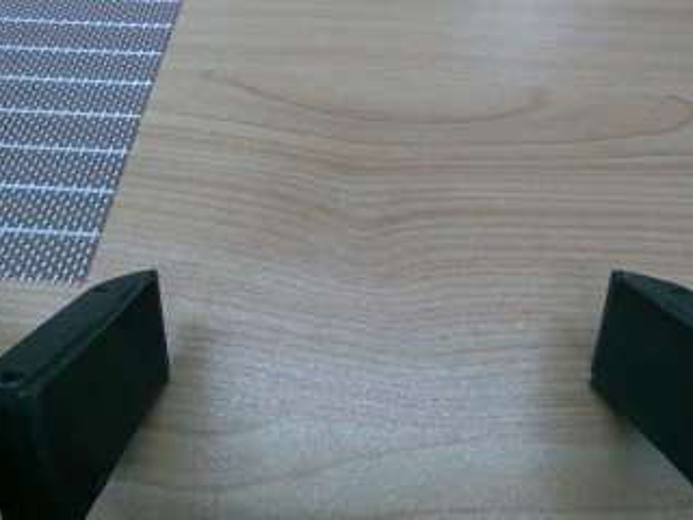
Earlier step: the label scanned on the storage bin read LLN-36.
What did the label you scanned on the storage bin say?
The storage bin's label read LLN-36.
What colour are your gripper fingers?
My gripper fingers are black.
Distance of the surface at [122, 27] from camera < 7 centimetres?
No
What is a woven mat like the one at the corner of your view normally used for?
It is normally used to protect a table from spills, heat and scratches.
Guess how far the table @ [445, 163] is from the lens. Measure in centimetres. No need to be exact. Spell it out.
Twelve centimetres
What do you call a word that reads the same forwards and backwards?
A palindrome
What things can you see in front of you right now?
A wooden surface, a striped woven mat and two gripper fingers
